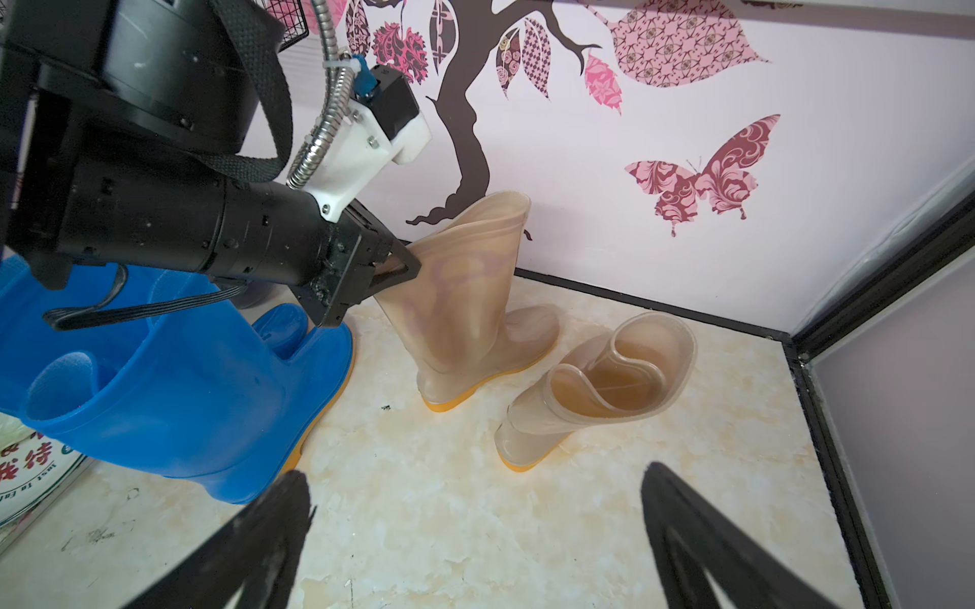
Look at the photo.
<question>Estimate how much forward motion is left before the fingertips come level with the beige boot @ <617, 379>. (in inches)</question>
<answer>roughly 5.6 inches</answer>
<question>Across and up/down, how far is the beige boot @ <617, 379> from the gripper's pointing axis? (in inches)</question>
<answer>4.2 inches to the right, then 3.2 inches down</answer>
